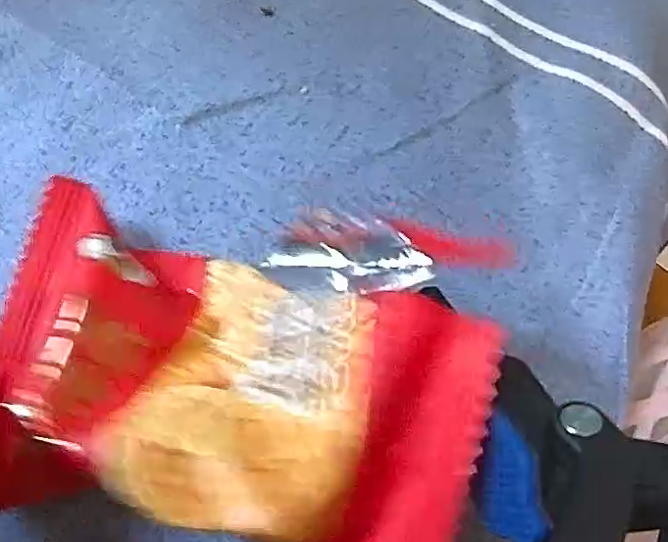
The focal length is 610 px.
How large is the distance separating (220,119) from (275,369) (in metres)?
0.069

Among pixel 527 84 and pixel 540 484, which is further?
pixel 527 84

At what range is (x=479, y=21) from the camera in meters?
0.164

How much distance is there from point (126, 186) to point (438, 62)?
8.9 centimetres

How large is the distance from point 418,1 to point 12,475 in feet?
0.514

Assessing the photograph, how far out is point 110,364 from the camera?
94mm

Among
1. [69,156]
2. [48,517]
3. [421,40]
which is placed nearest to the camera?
[48,517]

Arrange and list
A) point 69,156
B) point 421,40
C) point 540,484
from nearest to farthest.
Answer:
1. point 540,484
2. point 69,156
3. point 421,40

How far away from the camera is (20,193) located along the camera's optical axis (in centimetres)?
12.0

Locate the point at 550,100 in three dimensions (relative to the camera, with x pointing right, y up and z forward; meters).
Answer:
(0.063, 0.044, 0.159)

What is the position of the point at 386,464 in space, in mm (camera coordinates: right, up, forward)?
(9, -30, 89)

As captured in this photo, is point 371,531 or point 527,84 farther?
point 527,84

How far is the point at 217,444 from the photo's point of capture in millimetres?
85

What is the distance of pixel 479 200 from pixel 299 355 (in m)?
0.071

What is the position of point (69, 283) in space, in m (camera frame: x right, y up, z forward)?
(-0.045, -0.003, 0.097)

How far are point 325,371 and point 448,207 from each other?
0.065 m

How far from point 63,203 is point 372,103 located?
8.0 centimetres

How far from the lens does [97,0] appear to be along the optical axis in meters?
0.138

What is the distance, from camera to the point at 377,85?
15.0 cm

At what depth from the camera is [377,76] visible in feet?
0.494

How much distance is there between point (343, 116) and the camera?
0.145 metres

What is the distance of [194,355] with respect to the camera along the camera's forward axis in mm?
98
